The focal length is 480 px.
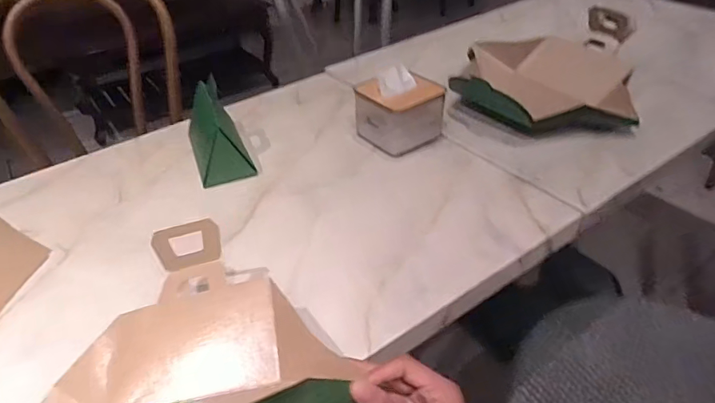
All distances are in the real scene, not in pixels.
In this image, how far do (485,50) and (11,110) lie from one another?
98.6cm

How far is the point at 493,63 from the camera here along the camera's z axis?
0.987m

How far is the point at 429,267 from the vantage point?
22.80 inches

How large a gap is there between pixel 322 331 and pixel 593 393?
42.1 centimetres

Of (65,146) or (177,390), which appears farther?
(65,146)

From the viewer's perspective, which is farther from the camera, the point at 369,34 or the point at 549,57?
the point at 369,34

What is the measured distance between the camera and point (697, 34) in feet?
3.173

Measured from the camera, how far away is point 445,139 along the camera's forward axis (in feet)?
2.567

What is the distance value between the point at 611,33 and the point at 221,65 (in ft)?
7.314

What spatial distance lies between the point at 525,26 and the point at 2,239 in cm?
103.4

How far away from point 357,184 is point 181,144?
0.326m

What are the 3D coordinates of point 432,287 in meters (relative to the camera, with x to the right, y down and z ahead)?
(0.083, 0.096, 0.553)

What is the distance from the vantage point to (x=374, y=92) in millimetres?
742

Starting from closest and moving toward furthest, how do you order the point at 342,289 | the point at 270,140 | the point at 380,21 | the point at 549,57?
the point at 342,289, the point at 270,140, the point at 549,57, the point at 380,21

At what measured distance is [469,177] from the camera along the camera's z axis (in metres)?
0.710

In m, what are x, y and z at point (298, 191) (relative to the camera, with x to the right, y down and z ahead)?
(-0.087, -0.015, 0.706)

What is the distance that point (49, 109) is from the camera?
1003 millimetres

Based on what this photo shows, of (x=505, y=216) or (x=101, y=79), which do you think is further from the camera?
(x=101, y=79)

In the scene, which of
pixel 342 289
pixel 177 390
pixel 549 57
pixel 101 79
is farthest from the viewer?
pixel 101 79

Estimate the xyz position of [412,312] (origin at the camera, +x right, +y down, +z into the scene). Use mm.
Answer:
(57, 119, 524)

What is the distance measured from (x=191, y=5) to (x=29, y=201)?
2164 millimetres

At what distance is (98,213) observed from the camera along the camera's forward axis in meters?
0.662

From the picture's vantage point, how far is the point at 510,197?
26.46 inches
